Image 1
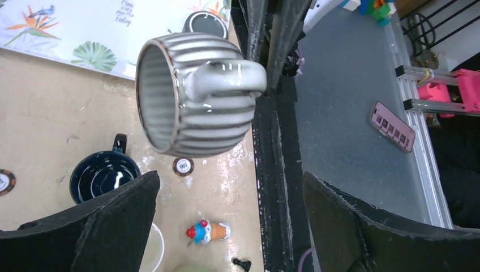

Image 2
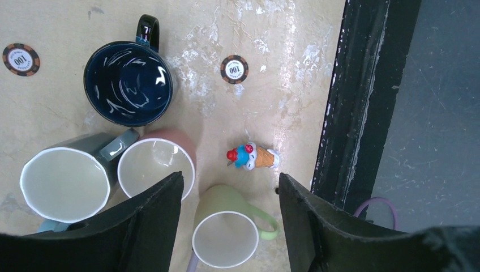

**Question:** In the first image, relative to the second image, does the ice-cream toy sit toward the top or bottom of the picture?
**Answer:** bottom

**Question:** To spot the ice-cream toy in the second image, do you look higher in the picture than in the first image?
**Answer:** yes

